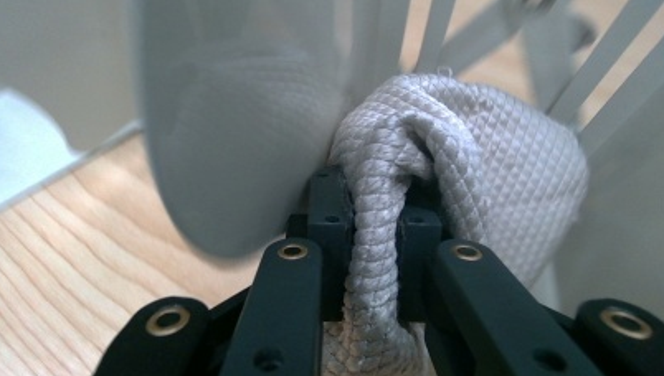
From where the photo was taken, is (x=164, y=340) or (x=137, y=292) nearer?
(x=164, y=340)

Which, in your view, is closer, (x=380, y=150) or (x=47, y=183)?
(x=380, y=150)

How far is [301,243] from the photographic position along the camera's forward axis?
0.075 meters

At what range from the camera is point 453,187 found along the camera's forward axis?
0.281 feet

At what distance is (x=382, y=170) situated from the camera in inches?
3.40

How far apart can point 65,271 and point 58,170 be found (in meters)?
0.061

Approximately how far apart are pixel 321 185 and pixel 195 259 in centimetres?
9.6

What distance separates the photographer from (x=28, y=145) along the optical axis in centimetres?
19.7

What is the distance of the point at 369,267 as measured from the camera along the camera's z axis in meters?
0.080

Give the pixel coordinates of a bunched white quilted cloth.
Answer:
(494,152)

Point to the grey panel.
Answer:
(230, 136)

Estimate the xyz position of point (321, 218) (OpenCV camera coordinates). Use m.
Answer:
(-0.002, 0.007, 0.080)

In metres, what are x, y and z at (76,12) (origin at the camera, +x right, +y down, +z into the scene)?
(-0.096, -0.066, 0.132)

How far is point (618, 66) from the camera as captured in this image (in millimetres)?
227

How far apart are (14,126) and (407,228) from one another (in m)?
0.241

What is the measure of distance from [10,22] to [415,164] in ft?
0.461

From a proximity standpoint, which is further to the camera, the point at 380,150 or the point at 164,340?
the point at 380,150

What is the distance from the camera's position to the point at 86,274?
158 millimetres

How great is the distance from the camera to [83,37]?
0.453 ft
